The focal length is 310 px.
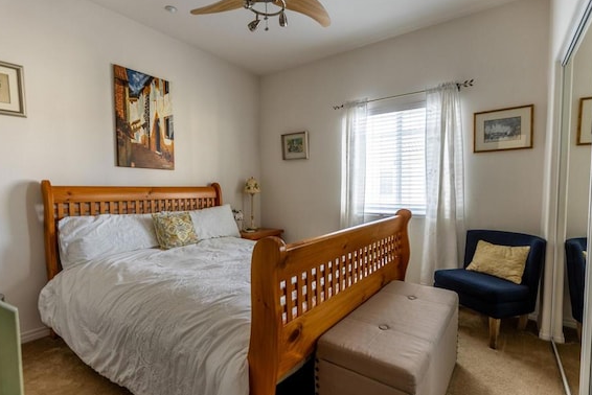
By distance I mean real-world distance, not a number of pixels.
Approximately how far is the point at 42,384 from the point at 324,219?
289 centimetres

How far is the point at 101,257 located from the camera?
234 cm

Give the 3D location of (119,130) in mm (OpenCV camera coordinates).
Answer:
(-1644, -626, 2922)

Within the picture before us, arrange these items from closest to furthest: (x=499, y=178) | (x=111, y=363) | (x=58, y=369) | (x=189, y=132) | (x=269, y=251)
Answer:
(x=269, y=251) < (x=111, y=363) < (x=58, y=369) < (x=499, y=178) < (x=189, y=132)

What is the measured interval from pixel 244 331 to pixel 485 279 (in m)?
2.02

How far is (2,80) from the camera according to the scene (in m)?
2.28

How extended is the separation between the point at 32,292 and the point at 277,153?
2.92 meters

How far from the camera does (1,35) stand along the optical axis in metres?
2.27

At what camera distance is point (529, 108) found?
258 centimetres

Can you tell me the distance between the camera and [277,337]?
1135 mm

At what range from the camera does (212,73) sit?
12.4ft

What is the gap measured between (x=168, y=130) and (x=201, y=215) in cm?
98

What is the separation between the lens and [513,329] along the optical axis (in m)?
2.43

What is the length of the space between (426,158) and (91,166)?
3117mm

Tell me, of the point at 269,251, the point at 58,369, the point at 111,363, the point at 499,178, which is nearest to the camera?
the point at 269,251

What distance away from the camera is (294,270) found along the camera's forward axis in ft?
4.22

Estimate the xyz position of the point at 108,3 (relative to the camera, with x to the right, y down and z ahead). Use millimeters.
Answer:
(-1637, -1691, 2772)

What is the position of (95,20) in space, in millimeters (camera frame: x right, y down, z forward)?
(-1747, -1545, 2770)

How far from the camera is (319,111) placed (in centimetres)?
386

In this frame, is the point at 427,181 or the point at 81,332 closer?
the point at 81,332

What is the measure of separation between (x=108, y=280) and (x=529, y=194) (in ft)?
10.9

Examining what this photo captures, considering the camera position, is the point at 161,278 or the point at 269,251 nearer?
the point at 269,251

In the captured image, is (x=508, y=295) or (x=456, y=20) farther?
(x=456, y=20)
